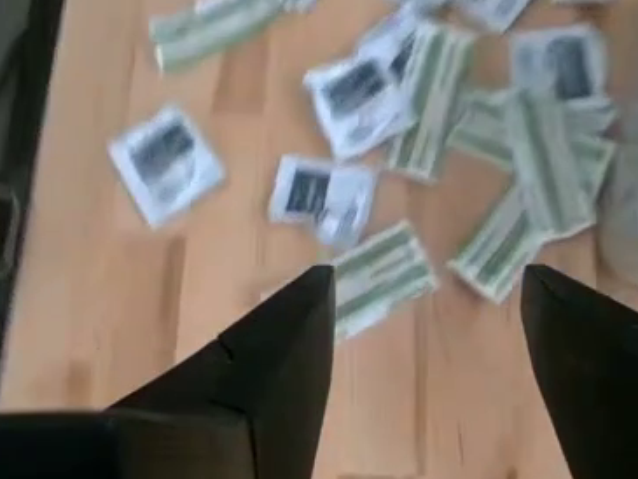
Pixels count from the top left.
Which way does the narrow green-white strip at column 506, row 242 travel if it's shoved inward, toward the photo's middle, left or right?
left

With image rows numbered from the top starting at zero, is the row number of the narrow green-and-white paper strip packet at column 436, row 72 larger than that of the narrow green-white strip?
no

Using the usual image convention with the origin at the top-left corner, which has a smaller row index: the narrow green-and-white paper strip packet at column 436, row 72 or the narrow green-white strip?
the narrow green-and-white paper strip packet

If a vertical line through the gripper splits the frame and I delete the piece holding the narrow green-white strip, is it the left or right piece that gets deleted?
right

